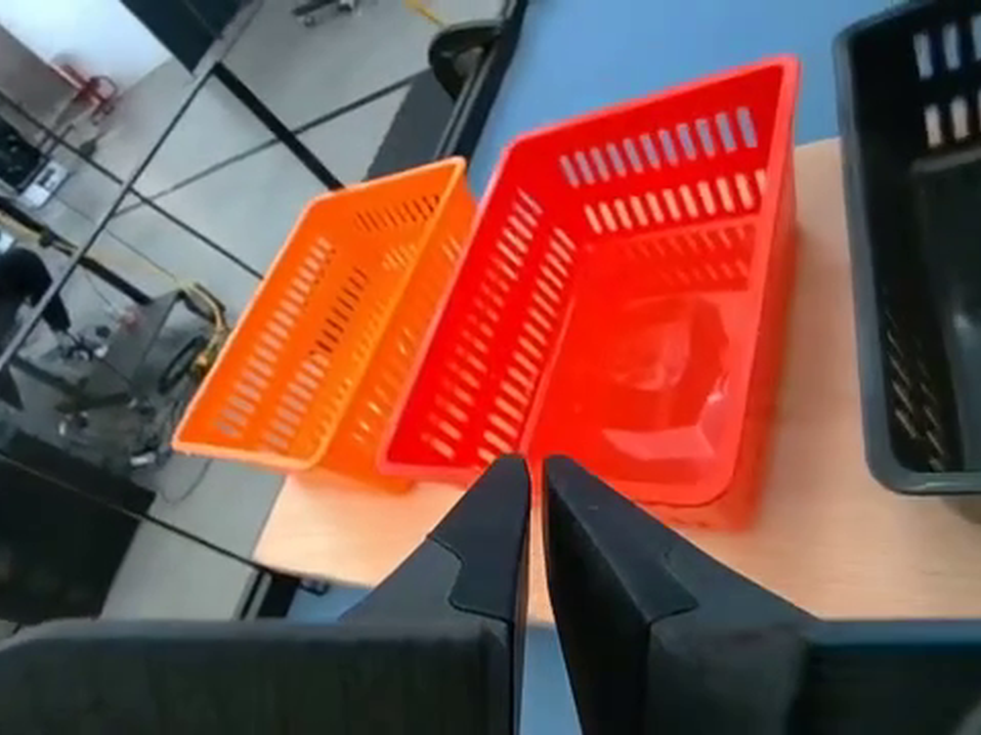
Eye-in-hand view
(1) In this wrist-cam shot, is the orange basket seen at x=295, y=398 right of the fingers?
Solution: nope
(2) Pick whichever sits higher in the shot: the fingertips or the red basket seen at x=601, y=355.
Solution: the red basket seen at x=601, y=355
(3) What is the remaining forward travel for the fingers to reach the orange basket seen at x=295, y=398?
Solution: 215 mm
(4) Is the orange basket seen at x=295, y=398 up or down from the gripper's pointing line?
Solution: down
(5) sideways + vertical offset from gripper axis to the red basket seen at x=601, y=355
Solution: right 40 mm and down 28 mm
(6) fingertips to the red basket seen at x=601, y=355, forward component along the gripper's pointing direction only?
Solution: 155 mm
